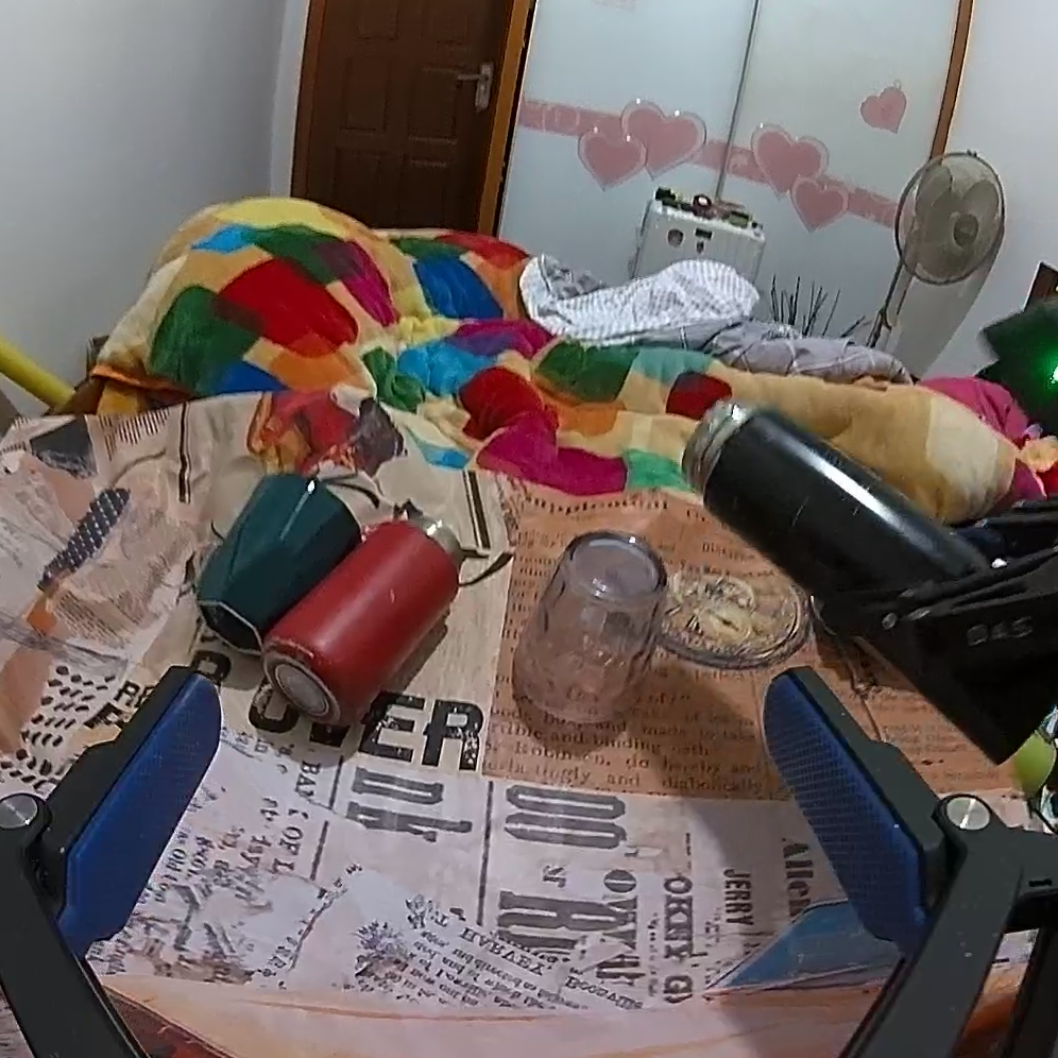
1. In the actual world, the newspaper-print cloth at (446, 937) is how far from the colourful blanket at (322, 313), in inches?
Roughly 26.7 inches in a straight line.
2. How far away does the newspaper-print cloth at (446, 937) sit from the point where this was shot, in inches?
I'd say 9.0 inches.
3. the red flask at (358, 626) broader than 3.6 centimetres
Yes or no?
Yes
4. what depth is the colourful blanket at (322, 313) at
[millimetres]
746 millimetres or so.
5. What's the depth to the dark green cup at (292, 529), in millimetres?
333 millimetres.
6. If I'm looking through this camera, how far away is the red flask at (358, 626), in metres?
It's about 0.301 metres away.
